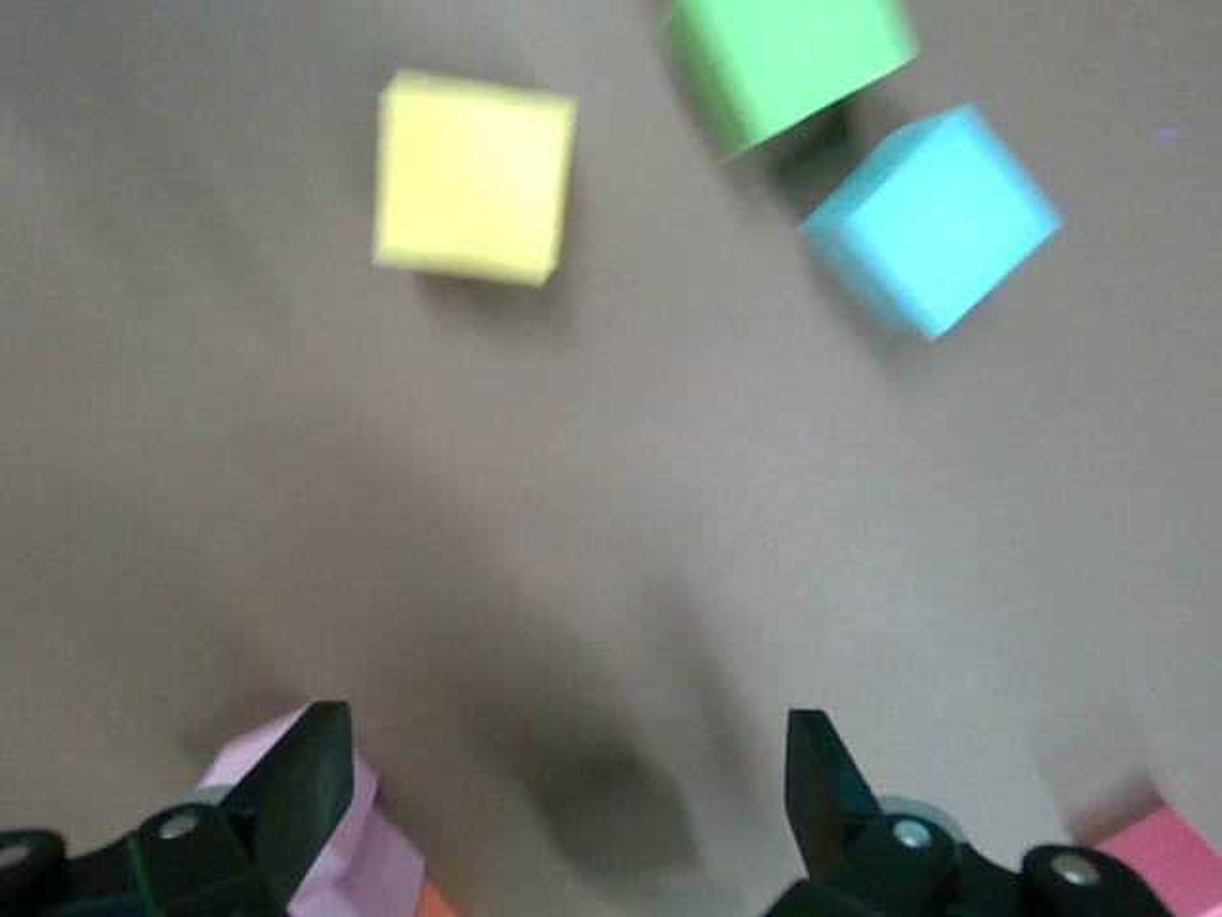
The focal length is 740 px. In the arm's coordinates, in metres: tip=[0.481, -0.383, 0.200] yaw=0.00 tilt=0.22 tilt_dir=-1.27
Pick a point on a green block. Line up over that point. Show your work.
Green block: at (766, 62)
Spot straight below the gripper: (567, 472)
Offset right in the picture ≈ 0.077 m
Offset up in the picture ≈ 0.166 m
Picture right, in the arm's axes = (cos(yaw), sin(yaw)) = (cos(0.00), sin(0.00)) = (1.000, 0.000)
Picture up, in the arm's axes = (-sin(yaw), cos(yaw)) = (0.000, 1.000)
Move = offset right × picture right + offset up × picture up = 0.077 × (1.000, 0.000) + 0.166 × (0.000, 1.000) = (0.077, 0.166) m
Goal = tip + move = (0.481, -0.383) + (0.077, 0.166) = (0.558, -0.217) m
Length of the move = √(0.077² + 0.166²) = 0.183 m
Already lined up (within 0.02 m)? 0.183 ≥ 0.02, so no
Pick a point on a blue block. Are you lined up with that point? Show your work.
Blue block: at (940, 214)
Spot straight below the gripper: (567, 472)
Offset right in the picture ≈ 0.146 m
Offset up in the picture ≈ 0.114 m
Picture right, in the arm's axes = (cos(yaw), sin(yaw)) = (cos(0.00), sin(0.00)) = (1.000, 0.000)
Picture up, in the arm's axes = (-sin(yaw), cos(yaw)) = (0.000, 1.000)
Move = offset right × picture right + offset up × picture up = 0.146 × (1.000, 0.000) + 0.114 × (0.000, 1.000) = (0.146, 0.114) m
Goal = tip + move = (0.481, -0.383) + (0.146, 0.114) = (0.627, -0.269) m
Length of the move = √(0.146² + 0.114²) = 0.185 m
Lined up (within 0.02 m)? 0.185 ≥ 0.02, so no
